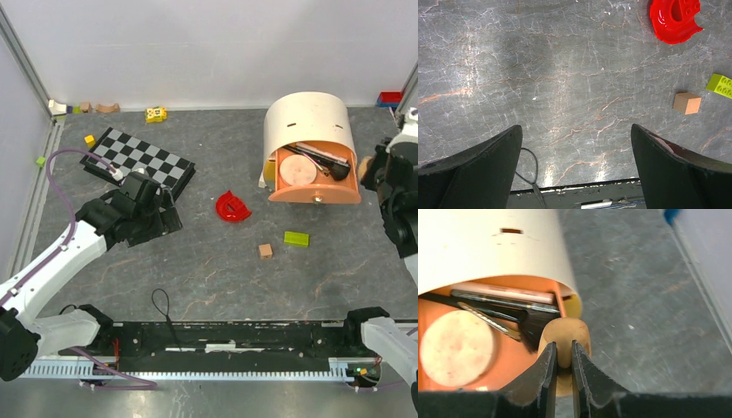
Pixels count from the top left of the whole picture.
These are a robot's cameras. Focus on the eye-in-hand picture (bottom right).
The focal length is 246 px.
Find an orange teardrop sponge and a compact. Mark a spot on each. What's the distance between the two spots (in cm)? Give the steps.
Orange teardrop sponge: at (566, 333), depth: about 15.2 cm
Compact: at (457, 347), depth: about 28.0 cm
Gap in the image plane: about 12.7 cm
Depth gap = 28.0 - 15.2 = 12.8 cm
Distance = sqrt(gap in the image plane^2 + depth gap^2) = sqrt(12.7^2 + 12.8^2) = 18.0 cm
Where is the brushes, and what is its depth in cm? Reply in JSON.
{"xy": [498, 312], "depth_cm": 28.7}
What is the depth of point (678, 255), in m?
0.496
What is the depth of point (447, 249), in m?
0.247
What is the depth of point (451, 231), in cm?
25.5
